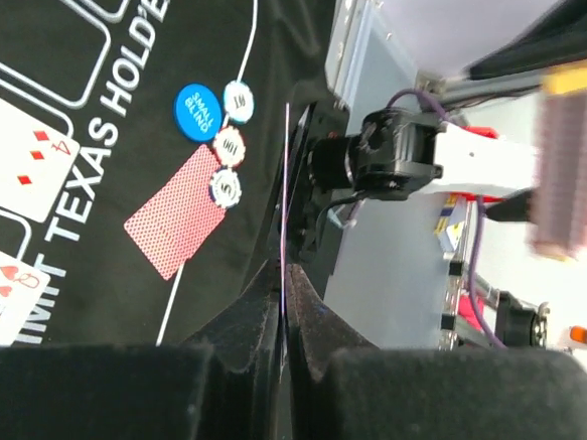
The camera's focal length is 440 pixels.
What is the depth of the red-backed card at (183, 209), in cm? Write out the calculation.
Physical span ~ 6.2 cm
Endpoints: (161, 188), (209, 235)
Span in pixels = sqrt((209 - 161)**2 + (235 - 188)**2) = 67 px
Distance = focal length * physical span / span in pixels = 440 * 6.2 / 67 = 40.7 cm
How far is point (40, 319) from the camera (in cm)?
29.5
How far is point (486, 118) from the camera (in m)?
0.869
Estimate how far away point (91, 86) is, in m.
0.323
